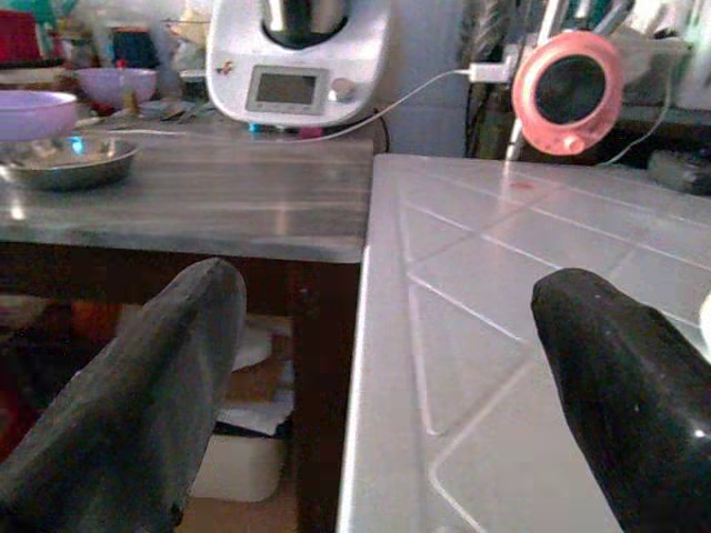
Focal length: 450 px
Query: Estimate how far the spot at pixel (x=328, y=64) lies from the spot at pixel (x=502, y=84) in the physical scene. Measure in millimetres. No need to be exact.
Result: 278
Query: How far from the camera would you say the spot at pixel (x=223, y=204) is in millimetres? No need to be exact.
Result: 439
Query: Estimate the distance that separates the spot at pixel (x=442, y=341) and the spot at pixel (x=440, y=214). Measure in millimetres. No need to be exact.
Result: 214
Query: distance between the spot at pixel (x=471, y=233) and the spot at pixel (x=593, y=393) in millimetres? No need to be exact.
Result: 340
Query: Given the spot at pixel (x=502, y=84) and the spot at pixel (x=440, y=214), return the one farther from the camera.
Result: spot at pixel (x=502, y=84)
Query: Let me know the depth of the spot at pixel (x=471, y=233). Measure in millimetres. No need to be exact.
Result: 407
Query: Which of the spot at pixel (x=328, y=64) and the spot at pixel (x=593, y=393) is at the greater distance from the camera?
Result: spot at pixel (x=328, y=64)
